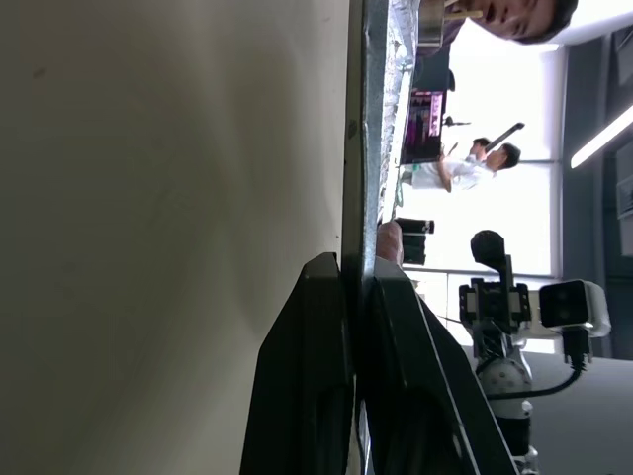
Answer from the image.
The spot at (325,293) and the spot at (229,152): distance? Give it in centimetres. approx 6.2 centimeters
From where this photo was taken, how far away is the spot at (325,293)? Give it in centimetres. The spot at (325,293) sits about 7.2 centimeters away.
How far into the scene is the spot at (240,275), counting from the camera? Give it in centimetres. 12.4 centimeters.
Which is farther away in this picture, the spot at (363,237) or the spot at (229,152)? The spot at (229,152), it's more distant.
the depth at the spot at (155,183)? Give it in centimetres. 8.6 centimeters from the camera.
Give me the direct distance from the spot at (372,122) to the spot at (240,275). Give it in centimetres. Best guess: 7.4 centimeters.
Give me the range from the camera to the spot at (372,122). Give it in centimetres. That's 6.7 centimeters.
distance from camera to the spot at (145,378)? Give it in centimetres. Close to 8.6 centimeters.
